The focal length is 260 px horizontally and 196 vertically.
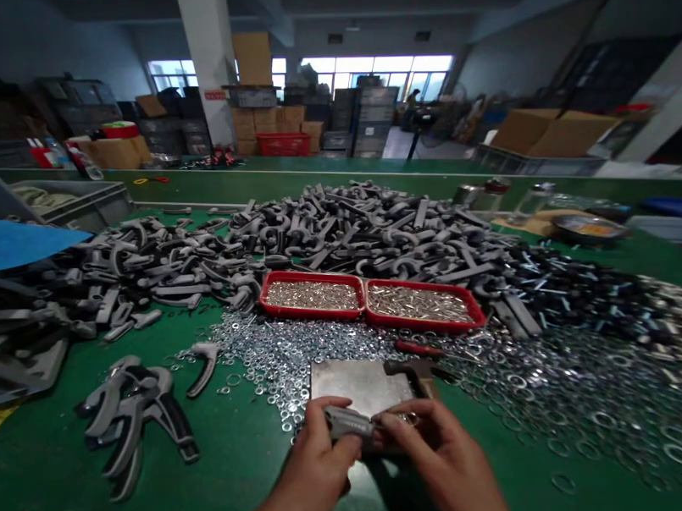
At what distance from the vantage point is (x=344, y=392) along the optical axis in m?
0.381

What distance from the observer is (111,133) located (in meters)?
1.316

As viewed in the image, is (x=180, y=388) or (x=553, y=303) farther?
(x=553, y=303)

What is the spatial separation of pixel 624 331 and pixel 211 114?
511.7 centimetres

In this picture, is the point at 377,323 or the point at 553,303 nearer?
the point at 377,323

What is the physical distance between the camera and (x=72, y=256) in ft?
1.524

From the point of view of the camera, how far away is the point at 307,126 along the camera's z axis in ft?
12.992

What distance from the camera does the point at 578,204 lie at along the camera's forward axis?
120.9cm

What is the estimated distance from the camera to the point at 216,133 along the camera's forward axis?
408.5 centimetres

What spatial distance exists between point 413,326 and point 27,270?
27.59 inches

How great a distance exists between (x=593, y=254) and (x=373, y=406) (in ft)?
2.918

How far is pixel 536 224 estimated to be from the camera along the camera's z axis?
1057mm

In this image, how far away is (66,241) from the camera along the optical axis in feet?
1.295

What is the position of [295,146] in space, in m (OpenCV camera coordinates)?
(-0.639, -1.943, 3.566)

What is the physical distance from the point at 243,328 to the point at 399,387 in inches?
11.37

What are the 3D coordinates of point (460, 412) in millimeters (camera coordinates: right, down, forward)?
(169, 305, 402)

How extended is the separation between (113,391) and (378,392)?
37.3cm

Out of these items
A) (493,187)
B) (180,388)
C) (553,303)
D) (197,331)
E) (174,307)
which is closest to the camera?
(180,388)

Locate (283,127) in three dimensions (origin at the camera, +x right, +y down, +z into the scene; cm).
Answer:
(-82.2, -235.9, 366.4)

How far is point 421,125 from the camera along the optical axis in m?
2.465

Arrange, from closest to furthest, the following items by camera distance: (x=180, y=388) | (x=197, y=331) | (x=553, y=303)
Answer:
(x=180, y=388) → (x=197, y=331) → (x=553, y=303)

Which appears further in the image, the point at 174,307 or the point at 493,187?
the point at 493,187

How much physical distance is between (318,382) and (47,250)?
50.3 centimetres
